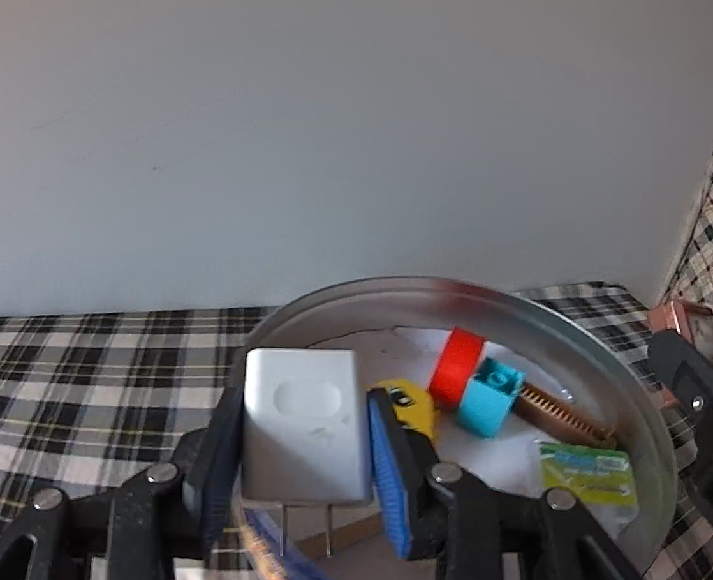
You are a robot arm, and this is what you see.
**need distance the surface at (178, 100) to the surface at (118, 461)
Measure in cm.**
Somewhere around 27.4 cm.

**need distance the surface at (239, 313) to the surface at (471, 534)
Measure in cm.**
Somewhere around 32.7 cm.

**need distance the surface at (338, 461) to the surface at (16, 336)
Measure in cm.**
Somewhere around 36.0 cm.

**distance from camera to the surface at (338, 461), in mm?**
Roughly 98 mm from the viewpoint.

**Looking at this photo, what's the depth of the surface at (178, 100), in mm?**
The depth is 267 mm.

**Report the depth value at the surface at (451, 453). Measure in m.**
Maybe 0.227 m.

